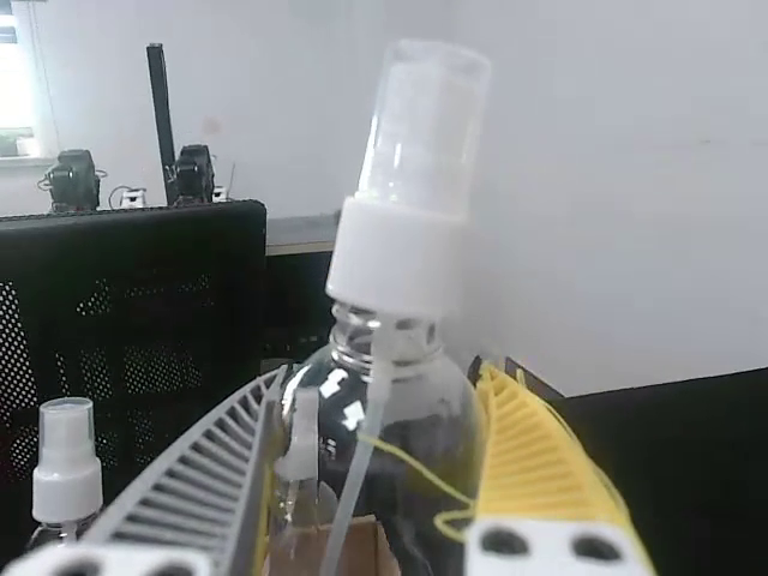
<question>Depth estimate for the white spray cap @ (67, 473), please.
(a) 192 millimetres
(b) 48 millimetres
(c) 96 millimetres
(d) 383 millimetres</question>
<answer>(a) 192 millimetres</answer>
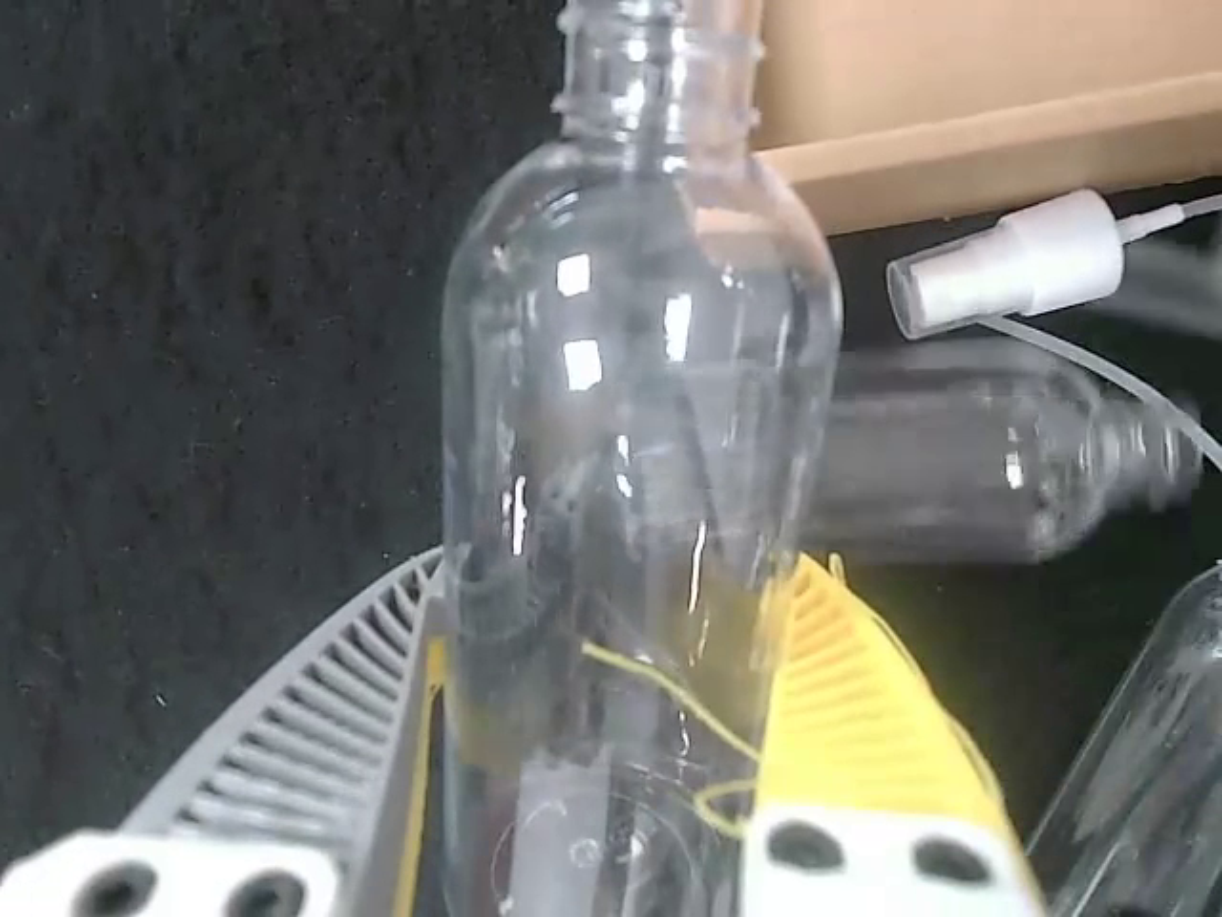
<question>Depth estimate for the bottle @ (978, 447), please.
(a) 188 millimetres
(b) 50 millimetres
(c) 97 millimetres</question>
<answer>(a) 188 millimetres</answer>
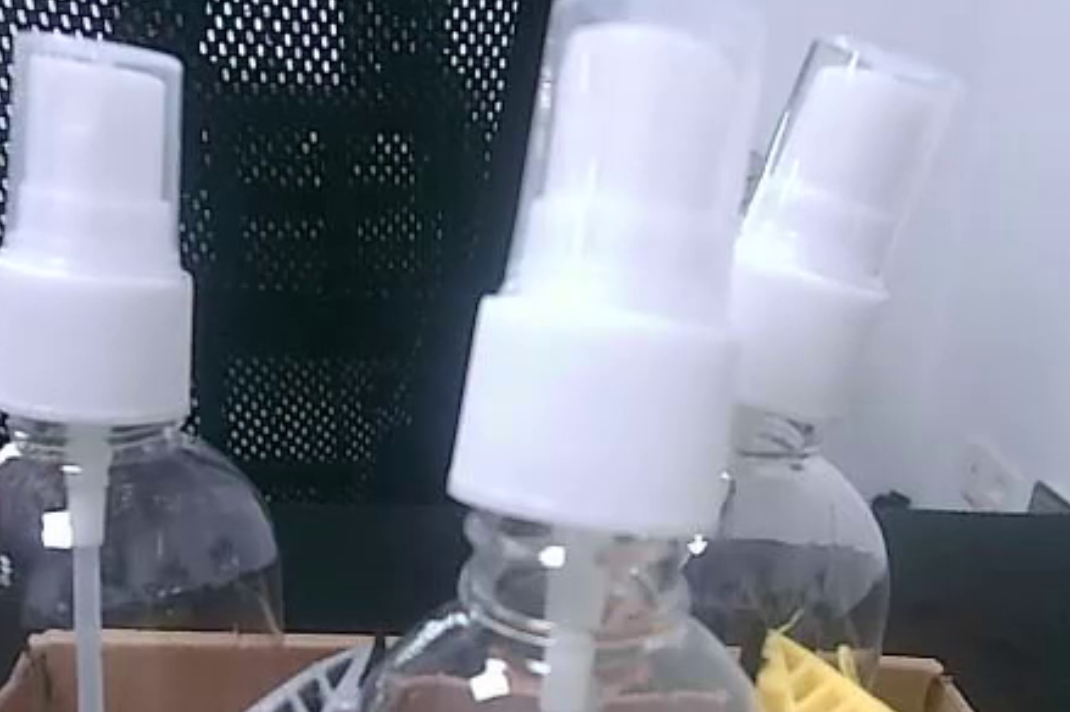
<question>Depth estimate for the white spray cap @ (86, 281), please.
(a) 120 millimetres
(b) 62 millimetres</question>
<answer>(a) 120 millimetres</answer>
